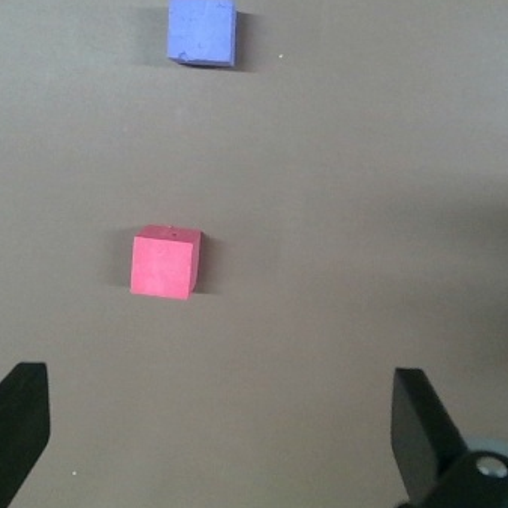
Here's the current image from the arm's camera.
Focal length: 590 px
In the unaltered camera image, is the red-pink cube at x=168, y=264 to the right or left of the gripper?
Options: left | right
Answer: left
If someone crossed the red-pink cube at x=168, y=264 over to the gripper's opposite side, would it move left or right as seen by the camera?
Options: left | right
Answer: right
